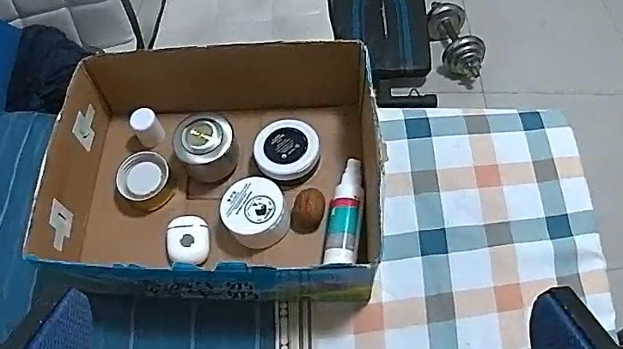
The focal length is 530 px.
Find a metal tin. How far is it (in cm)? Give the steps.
Location: (205, 141)
Edge pixels: (197, 114), (213, 183)
Apparent size = sqrt((213 - 197)**2 + (183 - 114)**2) = 71 px
Physical size ~ 7.7 cm
Distance from the camera = focal length * physical size / apparent size = 530 * 7.7 / 71 = 57.5 cm
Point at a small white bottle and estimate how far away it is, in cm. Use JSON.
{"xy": [344, 212], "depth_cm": 52.2}
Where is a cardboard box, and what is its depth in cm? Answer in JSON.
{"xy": [86, 231], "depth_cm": 55.9}
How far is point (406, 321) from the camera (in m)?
0.490
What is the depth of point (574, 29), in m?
1.663
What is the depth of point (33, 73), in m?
1.001
